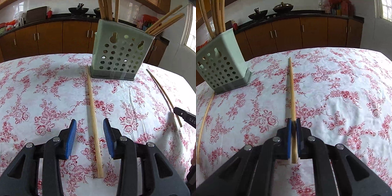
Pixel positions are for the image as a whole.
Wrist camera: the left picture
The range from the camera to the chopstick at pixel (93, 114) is 156 mm.
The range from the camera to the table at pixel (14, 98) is 142 mm.
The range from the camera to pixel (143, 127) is 159 mm.
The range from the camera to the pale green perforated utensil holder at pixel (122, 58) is 198 mm.
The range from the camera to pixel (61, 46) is 1098 mm.
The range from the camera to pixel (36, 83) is 183 mm.
